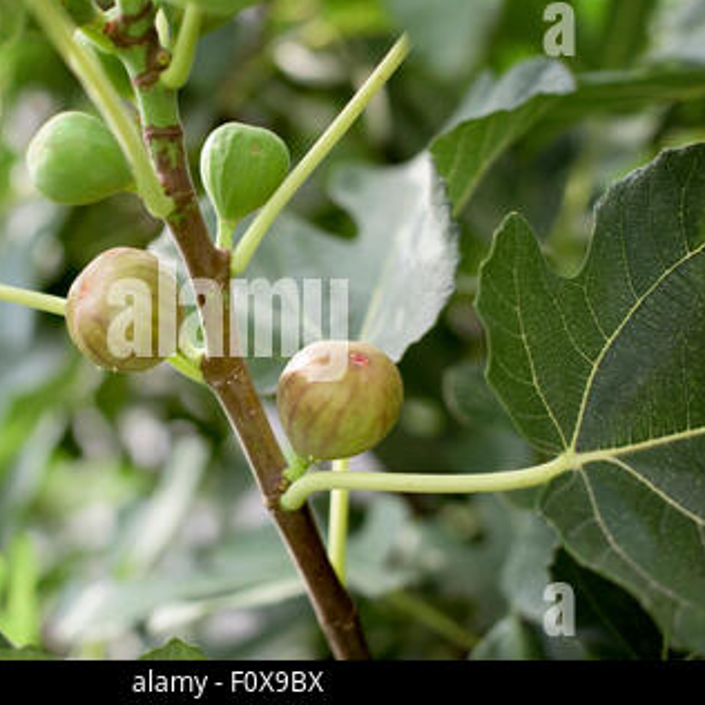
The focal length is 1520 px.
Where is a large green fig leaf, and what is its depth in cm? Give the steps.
Location: (360, 264)
Edges: (248, 342), (447, 204)
Apparent size = sqrt((447 - 248)^2 + (342 - 204)^2) = 242 px
Physical size ≈ 9.2 cm
Distance = focal length * physical size / apparent size = 1520 * 9.2 / 242 = 57.8 cm
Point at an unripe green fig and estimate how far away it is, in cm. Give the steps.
Location: (337, 398)
Edges: (284, 429), (396, 367)
Apparent size = sqrt((396 - 284)^2 + (429 - 367)^2) = 128 px
Physical size ≈ 3.8 cm
Distance = focal length * physical size / apparent size = 1520 * 3.8 / 128 = 45.1 cm
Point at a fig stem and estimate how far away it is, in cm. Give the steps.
Location: (427, 480)
Edges: (284, 494), (581, 462)
Apparent size = sqrt((581 - 284)^2 + (494 - 462)^2) = 299 px
Physical size ≈ 9.1 cm
Distance = focal length * physical size / apparent size = 1520 * 9.1 / 299 = 46.3 cm
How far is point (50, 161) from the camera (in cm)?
46.5
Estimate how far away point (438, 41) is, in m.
0.64
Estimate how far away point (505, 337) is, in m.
0.48
